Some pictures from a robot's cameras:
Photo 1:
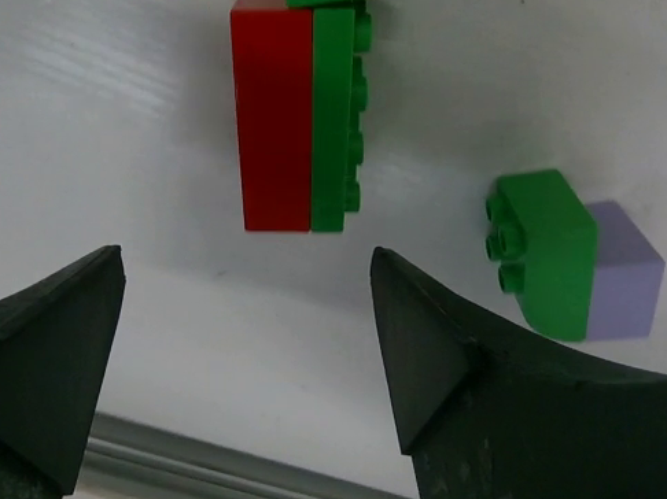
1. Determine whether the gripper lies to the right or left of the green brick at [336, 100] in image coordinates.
left
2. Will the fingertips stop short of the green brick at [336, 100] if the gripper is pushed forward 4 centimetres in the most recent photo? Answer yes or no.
no
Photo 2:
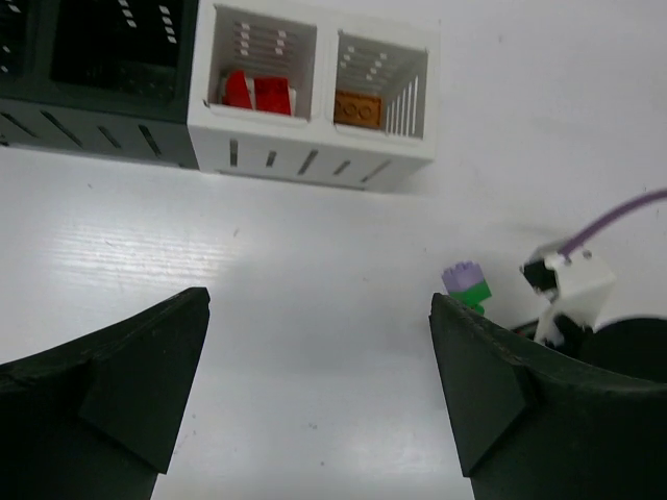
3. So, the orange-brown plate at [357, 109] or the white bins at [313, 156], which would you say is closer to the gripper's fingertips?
the white bins
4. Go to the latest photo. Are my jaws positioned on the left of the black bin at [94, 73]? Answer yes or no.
no
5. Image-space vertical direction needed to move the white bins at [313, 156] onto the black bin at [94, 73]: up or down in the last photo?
up
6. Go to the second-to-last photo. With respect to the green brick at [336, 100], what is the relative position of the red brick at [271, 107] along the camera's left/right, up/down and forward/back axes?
1.6 centimetres to the left / 0.1 centimetres down / 0.3 centimetres forward
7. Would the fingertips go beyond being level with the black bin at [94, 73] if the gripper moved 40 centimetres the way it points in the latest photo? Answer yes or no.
yes
